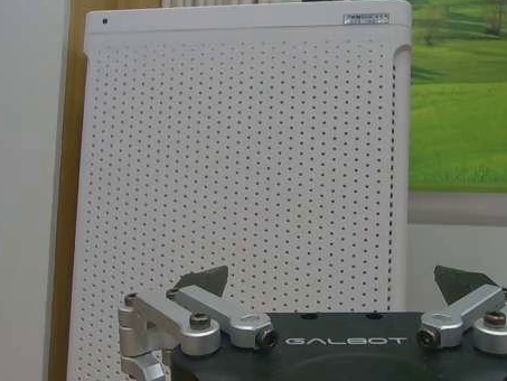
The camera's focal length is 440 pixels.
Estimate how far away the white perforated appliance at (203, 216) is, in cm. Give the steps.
True span ≈ 53.7 cm
Edge pixels: (78, 214), (405, 221)
Span in the image = √((405 − 78)² + (221 − 214)²) = 327 px
Depth = focal length × true span / span in the image = 440 × 53.7 / 327 = 72.3 cm
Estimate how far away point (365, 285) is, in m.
0.65
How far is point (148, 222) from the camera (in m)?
0.71
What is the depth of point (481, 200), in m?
1.13
